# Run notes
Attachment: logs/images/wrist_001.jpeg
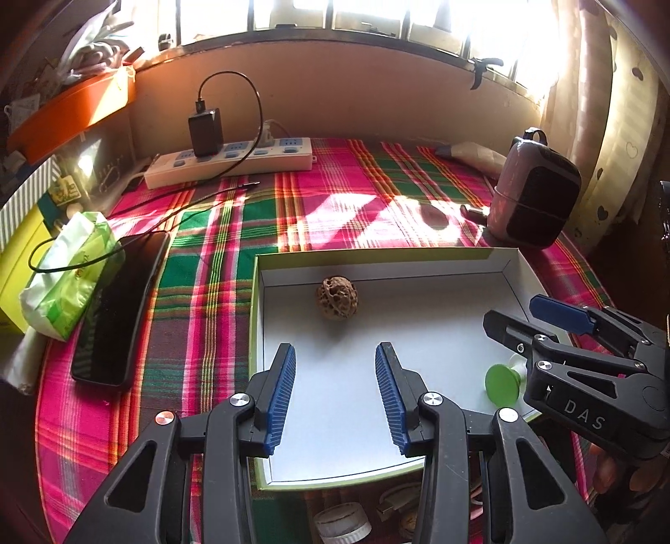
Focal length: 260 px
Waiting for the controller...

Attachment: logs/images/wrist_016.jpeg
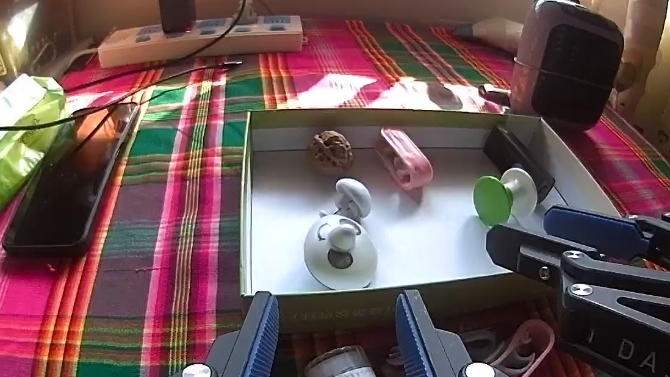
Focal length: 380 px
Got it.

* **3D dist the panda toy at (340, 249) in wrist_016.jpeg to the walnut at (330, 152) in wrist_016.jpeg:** 8 cm
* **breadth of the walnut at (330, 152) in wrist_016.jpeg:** 3 cm
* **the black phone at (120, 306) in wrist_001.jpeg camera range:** 16 cm
